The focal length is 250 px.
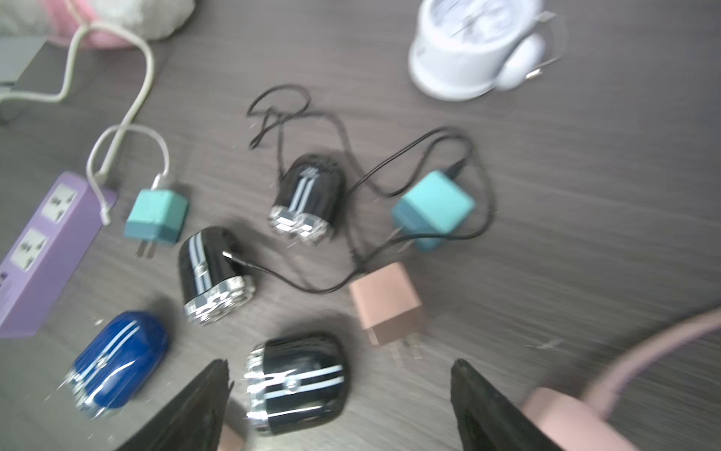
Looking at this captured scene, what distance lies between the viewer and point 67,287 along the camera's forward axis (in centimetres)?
27.0

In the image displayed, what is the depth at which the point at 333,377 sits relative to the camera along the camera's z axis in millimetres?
164

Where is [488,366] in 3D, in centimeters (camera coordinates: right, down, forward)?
(9.7, 8.9, 17.3)

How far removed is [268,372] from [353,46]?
0.31 m

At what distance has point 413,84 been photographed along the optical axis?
252 mm

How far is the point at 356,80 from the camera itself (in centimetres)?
26.9

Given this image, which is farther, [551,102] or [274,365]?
[551,102]

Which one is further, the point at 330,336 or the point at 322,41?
the point at 322,41

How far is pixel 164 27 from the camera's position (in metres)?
0.33

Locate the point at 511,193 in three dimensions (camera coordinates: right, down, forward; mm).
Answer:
(131, -25, 202)

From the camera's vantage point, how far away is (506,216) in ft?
0.65

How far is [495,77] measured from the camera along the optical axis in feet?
0.68

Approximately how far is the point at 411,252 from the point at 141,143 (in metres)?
0.34

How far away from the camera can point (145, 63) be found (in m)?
0.36

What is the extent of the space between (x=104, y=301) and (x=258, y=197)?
186 millimetres

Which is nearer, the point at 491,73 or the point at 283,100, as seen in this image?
the point at 491,73

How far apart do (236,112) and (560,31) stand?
0.34 m
